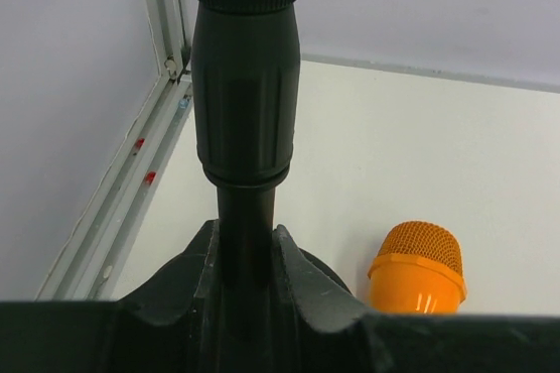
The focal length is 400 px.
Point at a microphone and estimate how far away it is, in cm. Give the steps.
Location: (415, 274)
Opposite edges: (371, 267), (461, 267)
Size in the image = 461 − 371 = 90 px
Actual size ≈ 4.6 cm
Depth = focal length × actual size ÷ size in the image = 400 × 4.6 ÷ 90 = 20.4 cm
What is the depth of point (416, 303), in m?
0.193
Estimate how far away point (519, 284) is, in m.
0.240
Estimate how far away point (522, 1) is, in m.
0.336
